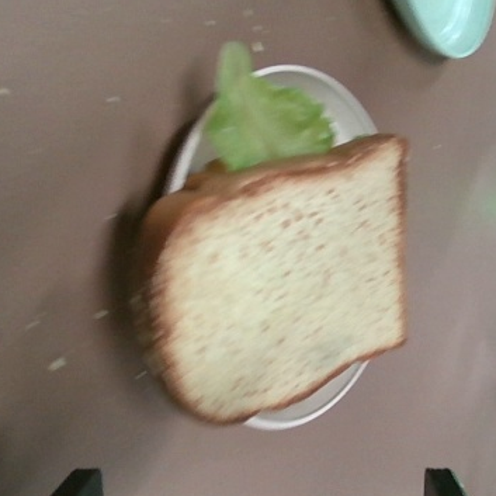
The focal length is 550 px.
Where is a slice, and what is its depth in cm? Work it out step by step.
Location: (274, 260)
Endpoints: (256, 165), (307, 395)
Span in the image = sqrt((307 - 256)^2 + (395 - 165)^2) = 236 px
True span ≈ 11.5 cm
Depth = focal length * true span / span in the image = 550 * 11.5 / 236 = 26.8 cm
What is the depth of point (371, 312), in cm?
29.7
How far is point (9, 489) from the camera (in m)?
0.217
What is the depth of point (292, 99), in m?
0.277
